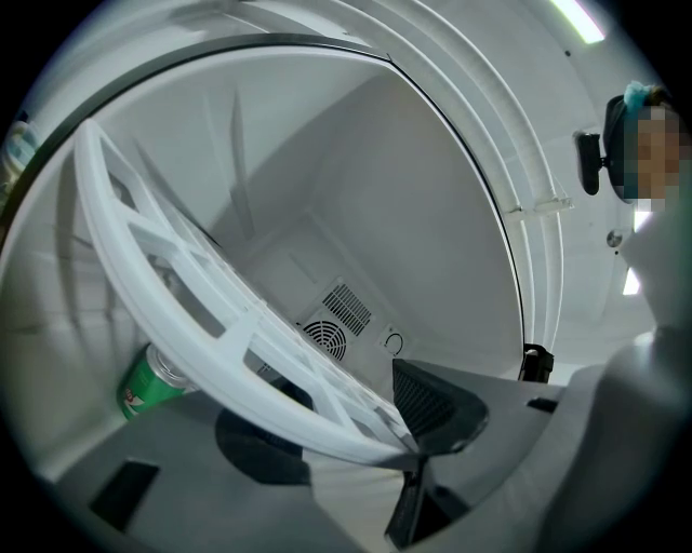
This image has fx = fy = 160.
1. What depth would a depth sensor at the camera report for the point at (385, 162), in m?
0.116 metres.
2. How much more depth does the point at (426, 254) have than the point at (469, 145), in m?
0.081 metres.
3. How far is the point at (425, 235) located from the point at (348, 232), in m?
0.107 metres.
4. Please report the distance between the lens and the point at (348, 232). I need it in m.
0.221 metres.
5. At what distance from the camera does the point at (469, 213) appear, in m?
0.105 metres.
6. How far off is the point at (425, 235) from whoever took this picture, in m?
0.147 metres.
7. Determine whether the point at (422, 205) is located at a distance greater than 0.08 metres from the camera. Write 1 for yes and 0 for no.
1
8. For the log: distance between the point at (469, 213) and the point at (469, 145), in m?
0.051 metres.
